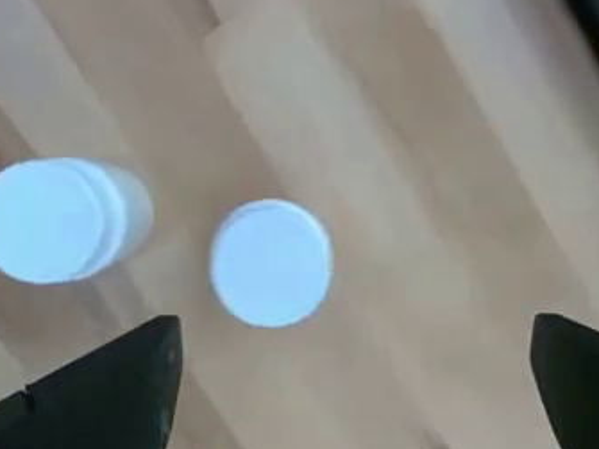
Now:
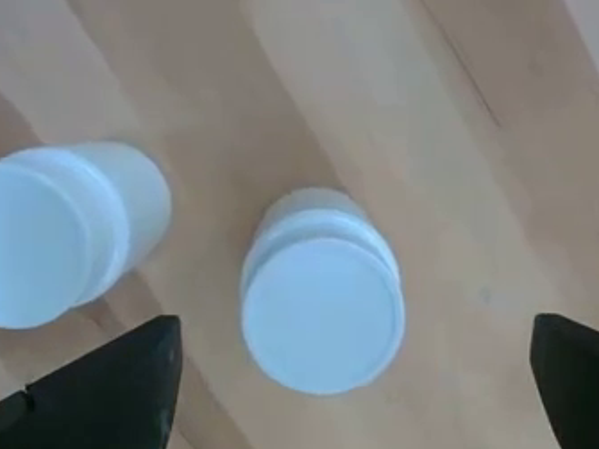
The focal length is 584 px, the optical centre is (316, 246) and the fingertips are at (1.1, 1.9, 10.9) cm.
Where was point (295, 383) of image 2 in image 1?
[253, 318]
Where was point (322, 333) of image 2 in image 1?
[273, 278]
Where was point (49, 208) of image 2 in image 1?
[72, 193]
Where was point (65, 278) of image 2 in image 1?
[81, 243]
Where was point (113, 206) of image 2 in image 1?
[115, 198]
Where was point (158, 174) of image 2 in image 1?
[142, 187]
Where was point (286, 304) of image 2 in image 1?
[249, 257]
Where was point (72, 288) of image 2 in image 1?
[83, 257]
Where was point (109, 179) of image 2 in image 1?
[111, 180]
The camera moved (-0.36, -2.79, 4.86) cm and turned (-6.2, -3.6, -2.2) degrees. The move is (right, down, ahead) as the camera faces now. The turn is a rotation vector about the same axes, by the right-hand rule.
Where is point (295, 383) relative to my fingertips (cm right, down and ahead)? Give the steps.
In image 1: (253, 318)
Lens distortion: small
Corrected for the turn = (253, 318) rotated by (6.2, 3.6, 2.2) degrees = (289, 253)
Parallax in y = 253 - 383 = -130 px
Pixels from centre = 253 - 246 = 7 px
Depth = (focal length * move down - pixels from centre * move ahead) / parallax = (584 * (-2.79) - 7 * 4.86) / (-130) = (-1629.36 - 34.02) / (-130) = -1663.38 / (-130) = 12.8 cm
Right of the camera = (x - centre x) * depth / focal length = (295 - 316) * 12.8 / 584 = -0.5 cm
Down from the camera = (y - centre y) * depth / focal length = (383 - 246) * 12.8 / 584 = 3.0 cm
From the fingertips = (right, down, depth) - fingertips = (-0.5, 3.0, 12.8) - (1.1, 1.9, 10.9) = (-1.6, 1.1, 1.9) cm
Between the fingers? maybe
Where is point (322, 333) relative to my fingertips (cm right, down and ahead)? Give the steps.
In image 1: (273, 278)
Lens distortion: small
Corrected for the turn = (273, 278) rotated by (6.2, 3.6, 2.2) degrees = (310, 214)
Parallax in y = 214 - 333 = -119 px
Pixels from centre = 214 - 246 = -32 px
Depth = (focal length * move down - pixels from centre * move ahead) / parallax = (584 * (-2.79) - (-32) * 4.86) / (-119) = (-1629.36 - (-155.52)) / (-119) = -1473.84 / (-119) = 12.4 cm
Right of the camera = (x - centre x) * depth / focal length = (322 - 316) * 12.4 / 584 = 0.1 cm
Down from the camera = (y - centre y) * depth / focal length = (333 - 246) * 12.4 / 584 = 1.8 cm
From the fingertips = (right, down, depth) - fingertips = (0.1, 1.8, 12.4) - (1.1, 1.9, 10.9) = (-1.0, -0.1, 1.5) cm
Between the fingers? maybe
